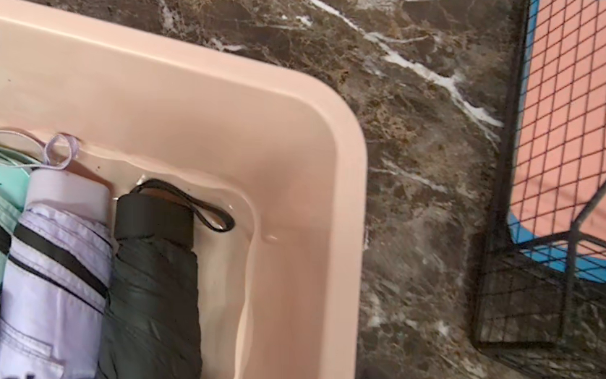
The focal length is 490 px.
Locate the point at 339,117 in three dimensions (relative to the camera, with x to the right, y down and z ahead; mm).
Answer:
(13, -27, 202)

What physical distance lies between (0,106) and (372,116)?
0.26 meters

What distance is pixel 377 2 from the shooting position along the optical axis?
42.0 centimetres

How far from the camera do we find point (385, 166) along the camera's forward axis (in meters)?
0.38

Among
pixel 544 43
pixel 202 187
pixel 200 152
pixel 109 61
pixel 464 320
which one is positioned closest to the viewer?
pixel 109 61

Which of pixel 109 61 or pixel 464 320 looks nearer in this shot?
pixel 109 61

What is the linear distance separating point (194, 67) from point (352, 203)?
7.8 cm

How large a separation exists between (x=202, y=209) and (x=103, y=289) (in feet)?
0.23

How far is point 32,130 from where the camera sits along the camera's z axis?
25.1cm

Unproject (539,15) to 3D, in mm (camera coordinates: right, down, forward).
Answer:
(183, -134, 449)

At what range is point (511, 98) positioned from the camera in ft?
1.38

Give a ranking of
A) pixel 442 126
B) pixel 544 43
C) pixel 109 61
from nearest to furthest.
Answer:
pixel 109 61 → pixel 442 126 → pixel 544 43

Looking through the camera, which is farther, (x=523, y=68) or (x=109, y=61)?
(x=523, y=68)

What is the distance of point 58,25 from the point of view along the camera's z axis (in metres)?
0.18

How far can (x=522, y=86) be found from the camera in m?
0.42

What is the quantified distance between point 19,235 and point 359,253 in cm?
16.7

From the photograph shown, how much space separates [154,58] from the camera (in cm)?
18.7

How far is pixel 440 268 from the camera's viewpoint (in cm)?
36.7

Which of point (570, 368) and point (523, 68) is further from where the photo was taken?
point (523, 68)

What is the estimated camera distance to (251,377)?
244mm

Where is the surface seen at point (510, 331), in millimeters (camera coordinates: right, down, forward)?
(123, 81, 369)

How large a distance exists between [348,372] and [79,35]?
0.500 feet

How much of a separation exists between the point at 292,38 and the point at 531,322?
0.24 m
